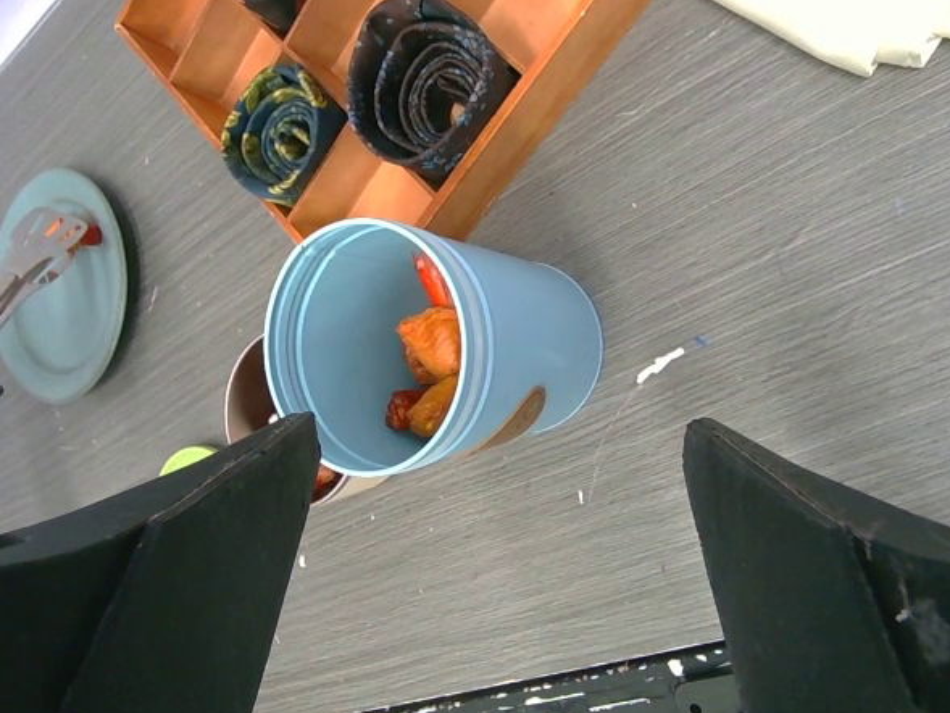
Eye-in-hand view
forward gap from the jaw tips along the tool axis to the cream cloth at pixel 858,15:
22.7 centimetres.
forward reach from the jaw tips to the light-blue cylinder at pixel 345,289:
13.4 centimetres.
lateral correction for the light-blue cylinder at pixel 345,289:
Left: 7.5 centimetres.
lateral correction for the cream cloth at pixel 858,15:
Right: 16.6 centimetres.
